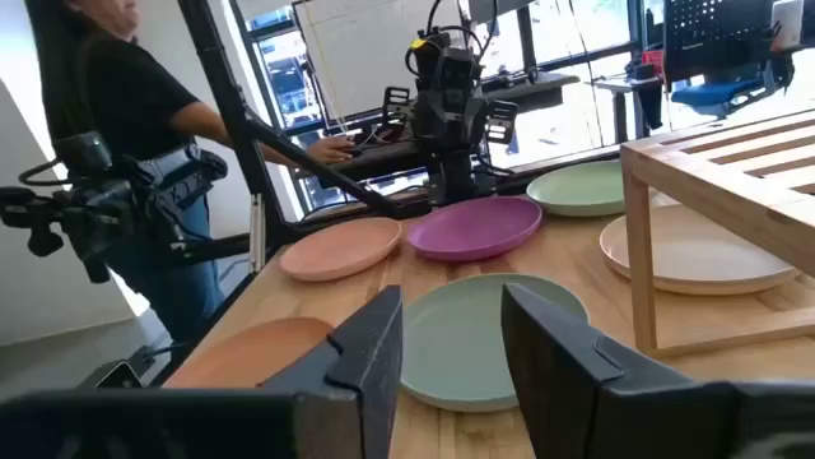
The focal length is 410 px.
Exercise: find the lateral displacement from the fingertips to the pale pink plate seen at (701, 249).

0.295 meters right.

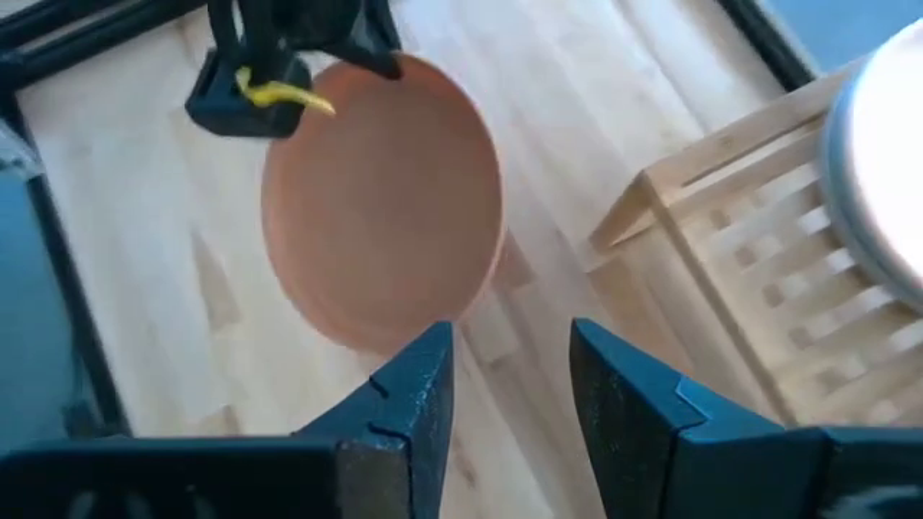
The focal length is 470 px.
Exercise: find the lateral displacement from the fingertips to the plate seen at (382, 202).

0.068 meters left.

